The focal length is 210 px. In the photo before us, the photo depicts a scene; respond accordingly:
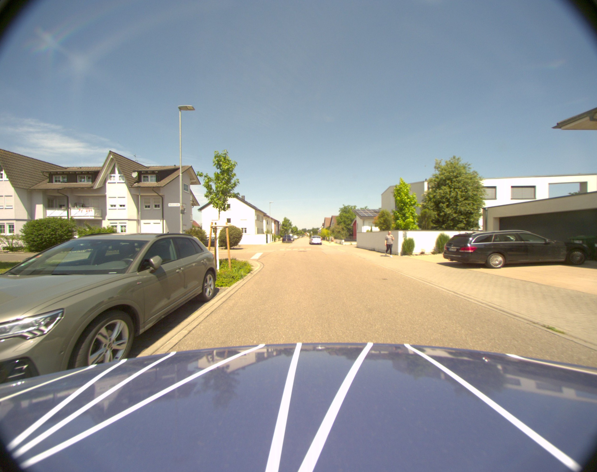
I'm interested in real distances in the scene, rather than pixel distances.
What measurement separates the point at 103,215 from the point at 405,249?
3155 cm

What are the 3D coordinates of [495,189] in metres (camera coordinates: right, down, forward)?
(17.18, -4.31, 18.38)

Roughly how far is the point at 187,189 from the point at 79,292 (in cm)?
3076

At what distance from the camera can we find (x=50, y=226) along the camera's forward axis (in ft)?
65.6

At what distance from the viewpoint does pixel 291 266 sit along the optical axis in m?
11.0

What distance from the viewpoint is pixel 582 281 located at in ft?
21.1

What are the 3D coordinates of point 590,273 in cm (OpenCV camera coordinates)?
(1002, 122, 722)

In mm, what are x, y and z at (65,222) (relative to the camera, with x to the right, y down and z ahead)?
(-23363, -1570, 20937)

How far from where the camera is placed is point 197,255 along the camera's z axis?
4933 mm

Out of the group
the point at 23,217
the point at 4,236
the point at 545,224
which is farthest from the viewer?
the point at 23,217

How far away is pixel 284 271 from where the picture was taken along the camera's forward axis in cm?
958

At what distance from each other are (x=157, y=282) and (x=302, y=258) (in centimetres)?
1149

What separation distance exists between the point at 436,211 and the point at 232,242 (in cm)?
1840

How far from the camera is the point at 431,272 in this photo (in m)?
8.69

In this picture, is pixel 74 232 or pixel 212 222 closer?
pixel 74 232

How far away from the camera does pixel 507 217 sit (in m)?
13.0

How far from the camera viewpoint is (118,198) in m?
23.1

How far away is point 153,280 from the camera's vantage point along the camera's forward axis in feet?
10.0

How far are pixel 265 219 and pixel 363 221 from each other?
88.8 ft

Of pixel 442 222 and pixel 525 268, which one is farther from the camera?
pixel 442 222

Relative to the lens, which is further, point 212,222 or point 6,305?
point 212,222

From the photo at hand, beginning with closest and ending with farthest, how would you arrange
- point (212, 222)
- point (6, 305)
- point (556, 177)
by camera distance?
point (6, 305) → point (556, 177) → point (212, 222)

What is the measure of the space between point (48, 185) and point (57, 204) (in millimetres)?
2201
